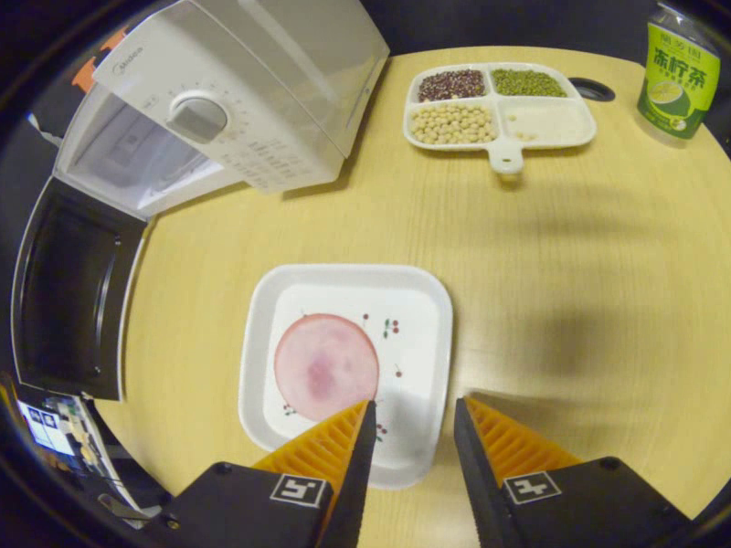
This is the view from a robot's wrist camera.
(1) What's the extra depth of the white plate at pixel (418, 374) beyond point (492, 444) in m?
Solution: Roughly 0.077 m.
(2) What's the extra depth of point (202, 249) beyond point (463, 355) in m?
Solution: Roughly 0.140 m.
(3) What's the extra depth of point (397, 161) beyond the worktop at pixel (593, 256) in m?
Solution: Roughly 0.072 m.
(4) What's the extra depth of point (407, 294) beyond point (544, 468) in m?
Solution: Roughly 0.120 m.
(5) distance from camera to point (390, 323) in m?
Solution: Roughly 0.185 m.
